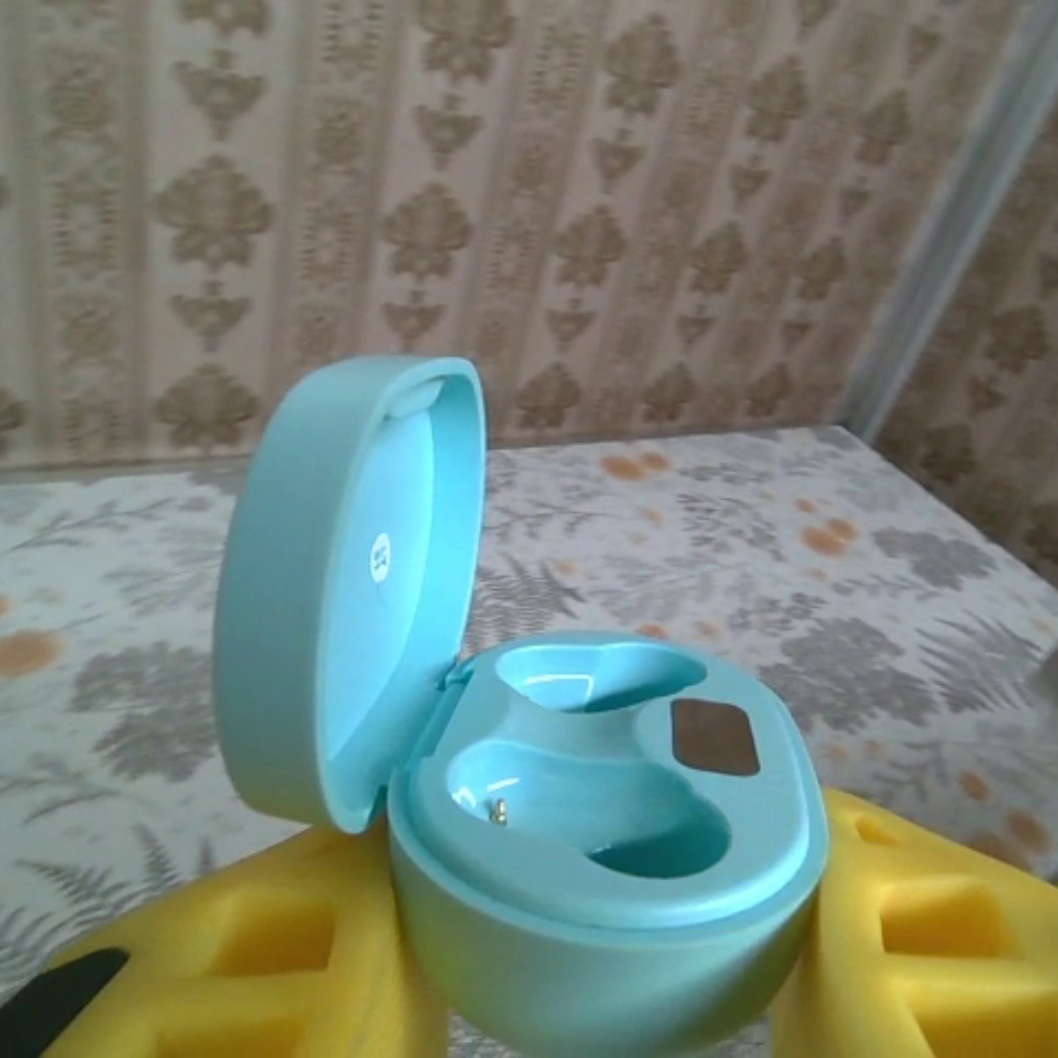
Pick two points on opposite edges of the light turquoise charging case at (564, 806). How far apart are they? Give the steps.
Physical size ≈ 5.7 cm
Endpoints: (251, 466), (757, 1015)
Size in pixels = √((757 - 251)² + (1015 - 466)²) = 747 px
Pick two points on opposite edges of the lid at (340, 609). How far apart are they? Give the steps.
Physical size ≈ 3.8 cm
Endpoints: (302, 820), (386, 358)
Size in pixels = √((386 - 302)² + (820 - 358)²) = 470 px
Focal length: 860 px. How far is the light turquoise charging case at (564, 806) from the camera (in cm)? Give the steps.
Depth = focal length · physical size / size in pixels = 860 · 5.7 / 747 = 6.6 cm
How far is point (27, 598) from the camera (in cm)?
44.6
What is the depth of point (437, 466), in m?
0.105
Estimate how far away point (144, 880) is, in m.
0.347
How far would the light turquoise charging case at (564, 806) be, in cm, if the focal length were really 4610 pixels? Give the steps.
Depth = focal length · physical size / size in pixels = 4610 · 5.7 / 747 = 35.2 cm
